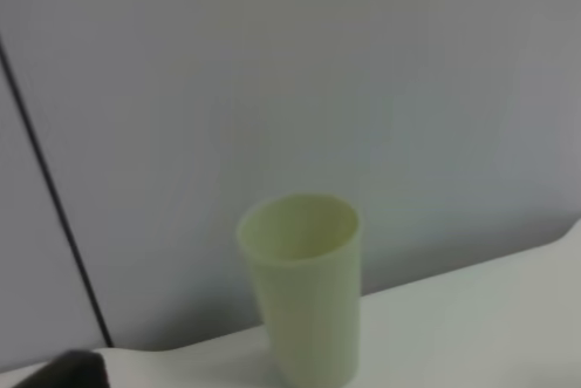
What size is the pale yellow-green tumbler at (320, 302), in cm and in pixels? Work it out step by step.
Actual size ~ 12.9 cm
Endpoints: (287, 195), (346, 382)
Size in the image = sqrt((346 - 287)**2 + (382 - 195)**2) = 196 px
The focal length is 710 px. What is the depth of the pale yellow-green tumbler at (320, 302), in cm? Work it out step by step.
Depth = focal length * actual size / size in the image = 710 * 12.9 / 196 = 46.7 cm
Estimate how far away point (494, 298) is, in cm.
56.5
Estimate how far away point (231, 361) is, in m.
0.50
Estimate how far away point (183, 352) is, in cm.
50.5
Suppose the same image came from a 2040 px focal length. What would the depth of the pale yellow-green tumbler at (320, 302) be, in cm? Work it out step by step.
Depth = focal length * actual size / size in the image = 2040 * 12.9 / 196 = 134.3 cm
